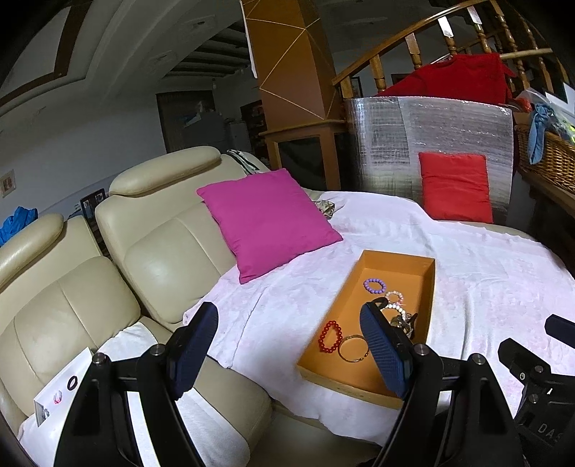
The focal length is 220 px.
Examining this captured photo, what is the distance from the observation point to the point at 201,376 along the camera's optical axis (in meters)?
0.40

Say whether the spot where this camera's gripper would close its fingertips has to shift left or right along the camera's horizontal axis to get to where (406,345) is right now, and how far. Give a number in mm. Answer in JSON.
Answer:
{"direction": "right", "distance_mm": 51}

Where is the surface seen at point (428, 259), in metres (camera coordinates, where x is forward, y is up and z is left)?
(0.470, -0.031, -0.354)

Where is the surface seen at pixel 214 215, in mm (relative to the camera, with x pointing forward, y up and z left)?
(708, 104, 242)

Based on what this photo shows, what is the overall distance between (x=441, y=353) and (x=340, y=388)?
0.698 feet

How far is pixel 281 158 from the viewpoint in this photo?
4.125 feet

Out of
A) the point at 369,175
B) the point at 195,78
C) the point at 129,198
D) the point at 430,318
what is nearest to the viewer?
the point at 430,318

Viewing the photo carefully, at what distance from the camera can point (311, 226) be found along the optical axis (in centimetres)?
75.9

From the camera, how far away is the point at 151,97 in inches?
119.25

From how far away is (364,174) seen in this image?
124.2cm

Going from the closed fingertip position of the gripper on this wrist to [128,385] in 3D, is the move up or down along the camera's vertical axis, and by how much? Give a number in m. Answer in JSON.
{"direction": "down", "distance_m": 0.022}

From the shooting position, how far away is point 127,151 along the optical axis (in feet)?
9.65

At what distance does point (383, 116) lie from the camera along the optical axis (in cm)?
99.1

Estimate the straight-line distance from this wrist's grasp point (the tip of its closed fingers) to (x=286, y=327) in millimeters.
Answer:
385

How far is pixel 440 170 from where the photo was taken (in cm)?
89.4

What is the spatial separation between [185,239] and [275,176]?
414 mm

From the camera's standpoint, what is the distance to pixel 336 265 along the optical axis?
25.60 inches

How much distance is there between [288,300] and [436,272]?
0.42m

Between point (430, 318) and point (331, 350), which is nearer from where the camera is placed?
point (430, 318)

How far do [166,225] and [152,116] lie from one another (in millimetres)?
4209

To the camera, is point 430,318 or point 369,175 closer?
point 430,318

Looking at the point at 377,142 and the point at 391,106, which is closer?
the point at 391,106

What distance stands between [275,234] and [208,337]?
1.998ft

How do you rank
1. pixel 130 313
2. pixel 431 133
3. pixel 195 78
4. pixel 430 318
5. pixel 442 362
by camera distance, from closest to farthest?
pixel 442 362 → pixel 430 318 → pixel 130 313 → pixel 431 133 → pixel 195 78

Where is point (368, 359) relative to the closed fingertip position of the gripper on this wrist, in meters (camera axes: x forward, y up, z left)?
(0.225, -0.176, -0.152)

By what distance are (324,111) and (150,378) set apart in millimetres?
1209

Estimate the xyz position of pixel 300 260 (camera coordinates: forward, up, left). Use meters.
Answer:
(0.711, -0.046, -0.044)
